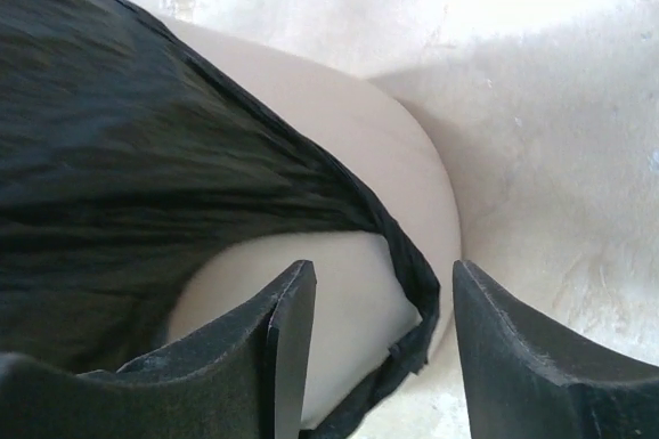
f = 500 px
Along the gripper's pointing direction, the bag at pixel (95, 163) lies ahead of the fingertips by 0.009 meters.
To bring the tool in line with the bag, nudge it left.
